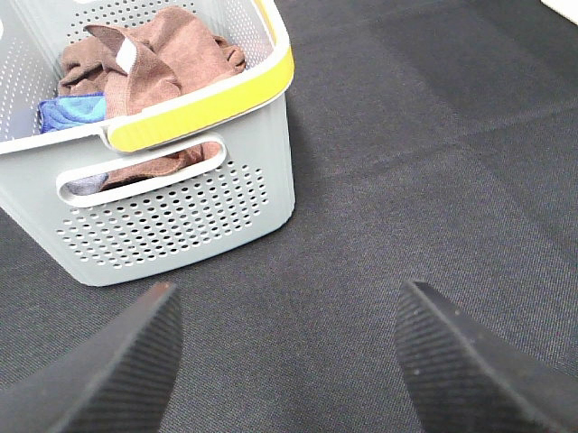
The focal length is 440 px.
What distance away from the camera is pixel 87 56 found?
565 millimetres

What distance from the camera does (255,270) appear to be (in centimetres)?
42.7

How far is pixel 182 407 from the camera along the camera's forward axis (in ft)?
1.156

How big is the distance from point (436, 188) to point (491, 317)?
0.146 m

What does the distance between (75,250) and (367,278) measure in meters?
0.255

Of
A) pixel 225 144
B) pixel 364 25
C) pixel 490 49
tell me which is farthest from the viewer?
pixel 364 25

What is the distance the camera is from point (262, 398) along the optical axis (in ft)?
1.149

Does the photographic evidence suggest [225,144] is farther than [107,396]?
Yes

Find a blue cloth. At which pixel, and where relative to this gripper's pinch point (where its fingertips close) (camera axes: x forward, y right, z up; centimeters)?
(72, 111), offset (36.8, -23.3, 12.4)

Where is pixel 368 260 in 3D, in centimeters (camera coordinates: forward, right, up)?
(42.0, 7.6, -6.0)

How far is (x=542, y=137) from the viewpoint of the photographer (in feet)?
1.641

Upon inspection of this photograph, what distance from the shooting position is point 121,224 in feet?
1.188

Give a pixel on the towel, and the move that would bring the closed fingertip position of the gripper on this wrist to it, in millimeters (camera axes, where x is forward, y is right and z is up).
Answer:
(149, 54), offset (364, -149, 185)

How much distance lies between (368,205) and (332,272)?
0.089m

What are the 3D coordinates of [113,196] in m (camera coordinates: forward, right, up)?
(0.335, -0.130, 0.000)

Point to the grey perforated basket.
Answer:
(181, 221)

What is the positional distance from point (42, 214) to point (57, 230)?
0.071ft

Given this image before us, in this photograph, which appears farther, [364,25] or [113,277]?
[364,25]

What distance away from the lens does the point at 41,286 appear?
0.442m

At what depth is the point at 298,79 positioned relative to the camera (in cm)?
62.2
